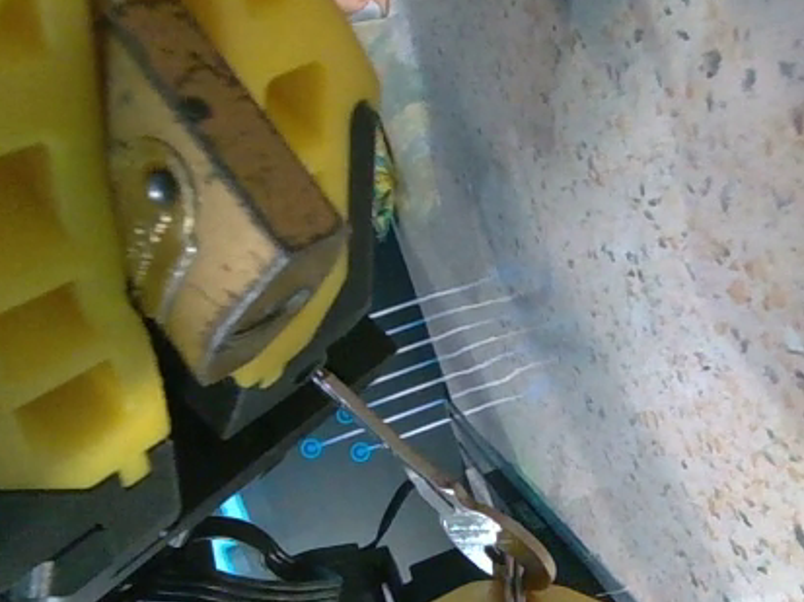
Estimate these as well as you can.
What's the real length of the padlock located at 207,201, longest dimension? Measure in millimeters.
Approximately 27 millimeters.
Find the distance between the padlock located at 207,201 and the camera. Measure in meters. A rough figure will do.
Roughly 0.06 meters from the viewpoint.
